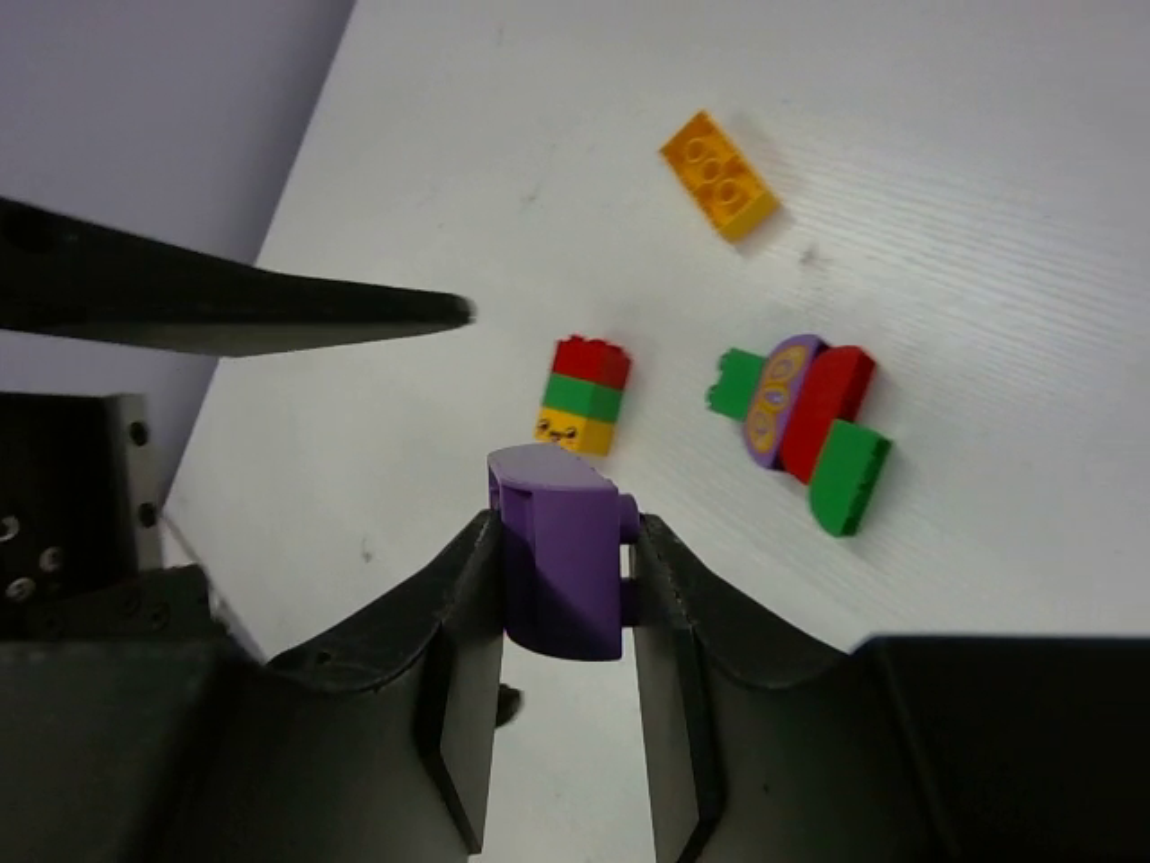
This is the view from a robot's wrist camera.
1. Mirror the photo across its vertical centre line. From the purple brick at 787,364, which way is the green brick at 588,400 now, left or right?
right
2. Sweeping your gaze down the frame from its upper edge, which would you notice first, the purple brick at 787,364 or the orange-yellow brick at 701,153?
the orange-yellow brick
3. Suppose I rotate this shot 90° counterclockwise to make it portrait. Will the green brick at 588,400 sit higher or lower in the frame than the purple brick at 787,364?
lower
